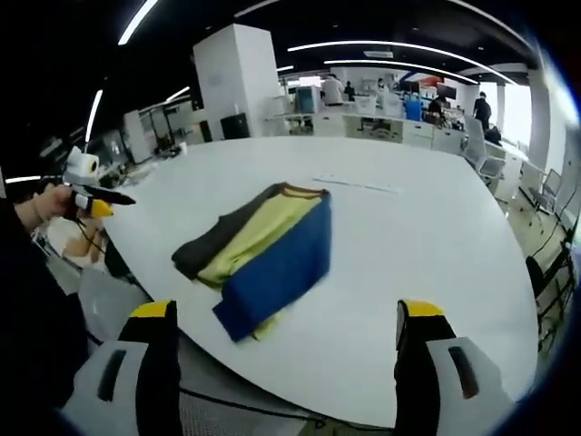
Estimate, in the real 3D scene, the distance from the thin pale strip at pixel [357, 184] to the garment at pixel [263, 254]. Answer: 38.9cm
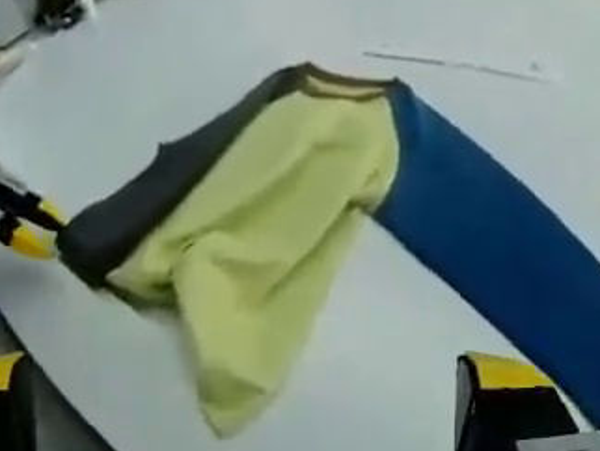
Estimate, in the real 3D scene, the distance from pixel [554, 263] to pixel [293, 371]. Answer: 21.9cm
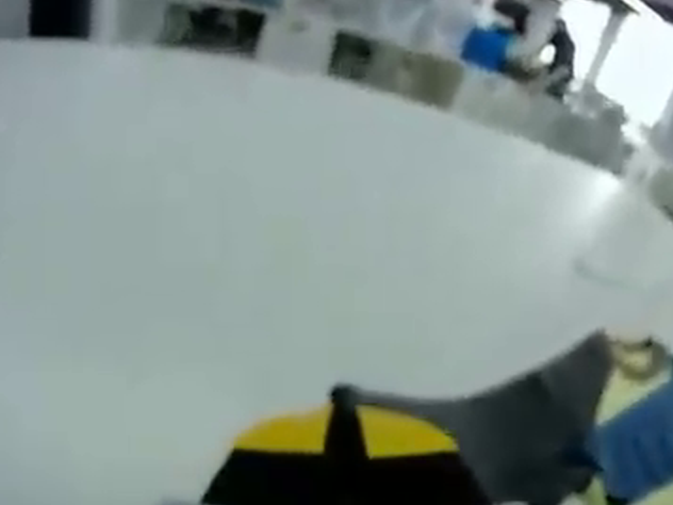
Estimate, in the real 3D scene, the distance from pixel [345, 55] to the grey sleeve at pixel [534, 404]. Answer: 479.8cm
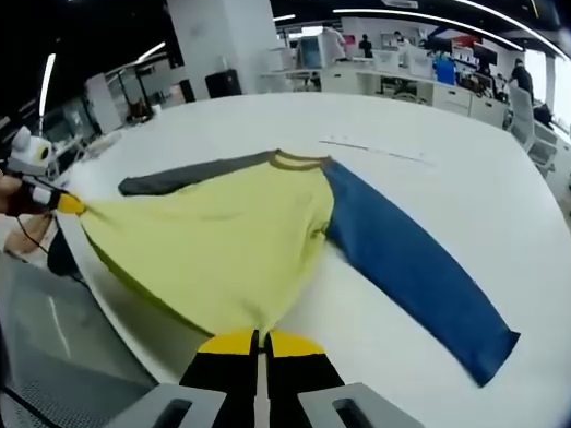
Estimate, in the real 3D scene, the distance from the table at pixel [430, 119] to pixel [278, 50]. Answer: 221.0cm
